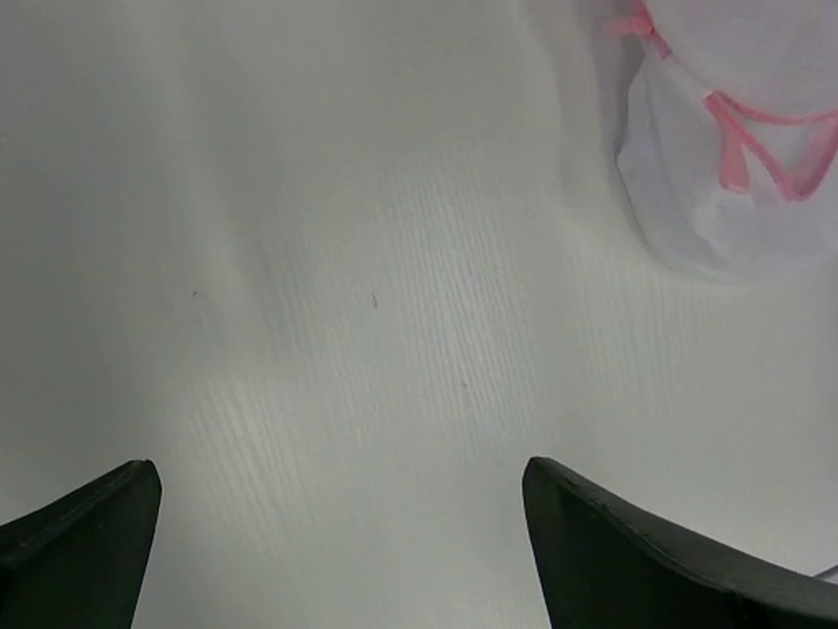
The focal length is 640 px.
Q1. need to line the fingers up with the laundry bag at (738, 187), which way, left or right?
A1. right

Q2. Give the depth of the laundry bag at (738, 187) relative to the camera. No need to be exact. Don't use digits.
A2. thirty-five centimetres

